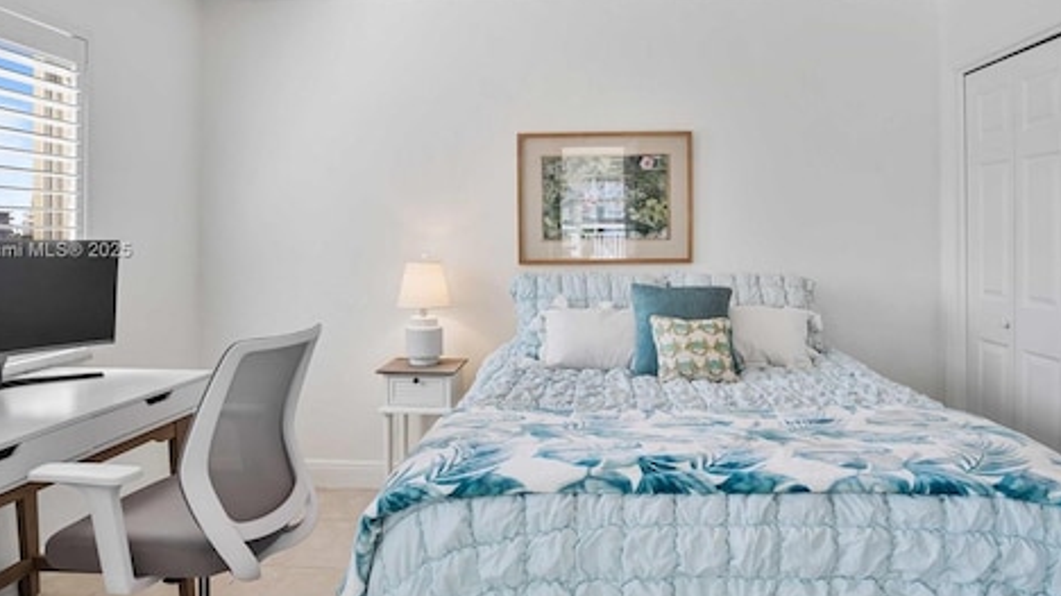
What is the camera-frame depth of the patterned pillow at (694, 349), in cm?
275.6
